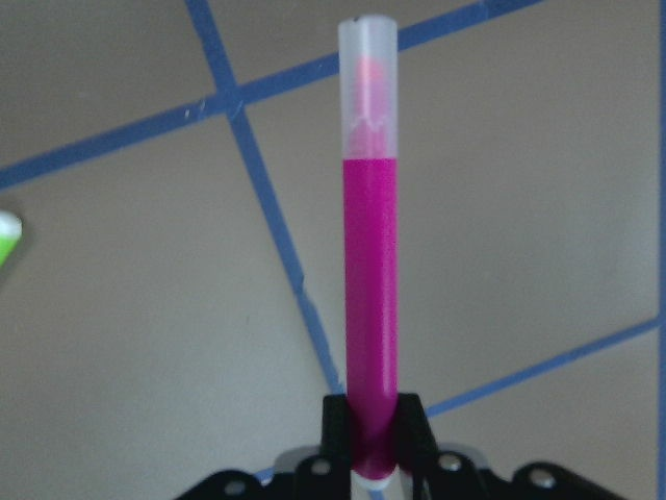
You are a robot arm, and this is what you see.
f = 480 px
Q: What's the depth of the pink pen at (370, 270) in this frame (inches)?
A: 5
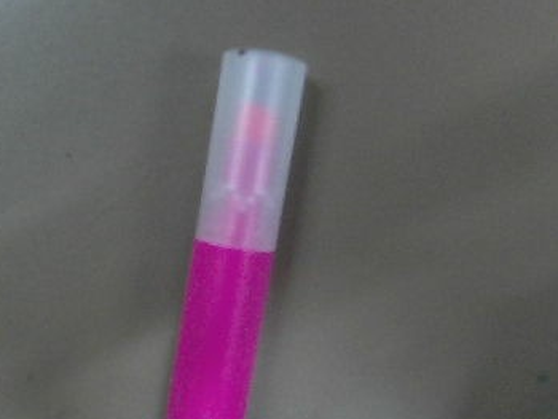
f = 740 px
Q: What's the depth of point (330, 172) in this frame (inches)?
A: 6
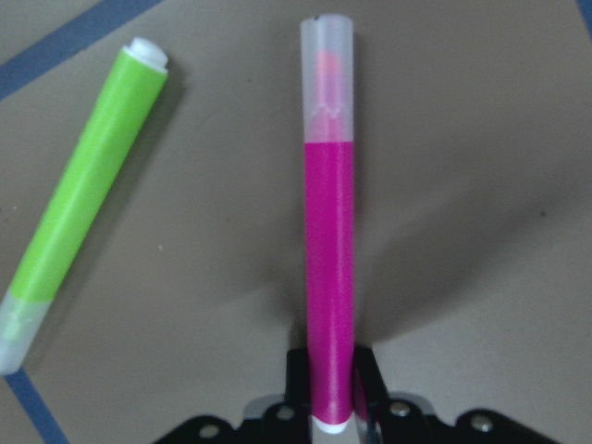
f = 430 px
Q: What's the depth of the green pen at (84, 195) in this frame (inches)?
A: 6
